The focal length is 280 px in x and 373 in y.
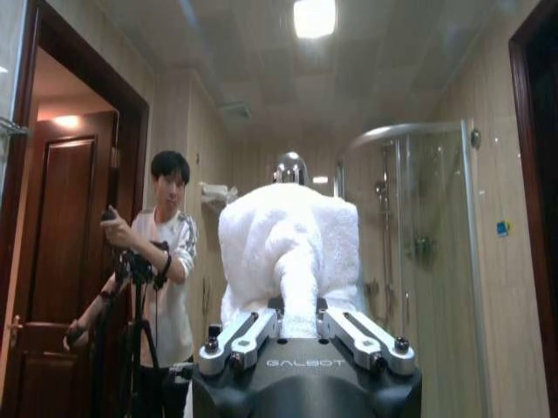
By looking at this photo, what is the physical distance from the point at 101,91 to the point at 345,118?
1.950 m

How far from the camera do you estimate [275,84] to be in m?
2.202

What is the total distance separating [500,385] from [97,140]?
276.1 centimetres

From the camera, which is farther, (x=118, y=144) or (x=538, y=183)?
(x=118, y=144)

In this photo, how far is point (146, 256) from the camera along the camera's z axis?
125.7 cm

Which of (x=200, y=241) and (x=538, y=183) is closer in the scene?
(x=538, y=183)

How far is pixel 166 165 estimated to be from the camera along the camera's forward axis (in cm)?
147.2

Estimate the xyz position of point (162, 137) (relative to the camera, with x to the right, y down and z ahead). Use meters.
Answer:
(-0.861, -0.409, 2.032)

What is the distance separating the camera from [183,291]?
1.532 meters

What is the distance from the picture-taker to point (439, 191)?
81.89 inches

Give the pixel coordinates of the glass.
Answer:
[435, 219]

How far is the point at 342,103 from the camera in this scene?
2.437m

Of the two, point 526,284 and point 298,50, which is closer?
point 526,284

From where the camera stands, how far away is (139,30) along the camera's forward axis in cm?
173.4

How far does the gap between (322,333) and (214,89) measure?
7.537ft

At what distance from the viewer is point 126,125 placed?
6.410 ft

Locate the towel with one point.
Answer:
(291, 248)

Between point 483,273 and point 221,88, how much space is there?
2080 mm

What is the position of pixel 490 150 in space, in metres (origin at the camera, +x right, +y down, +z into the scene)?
(1.267, -0.281, 1.687)
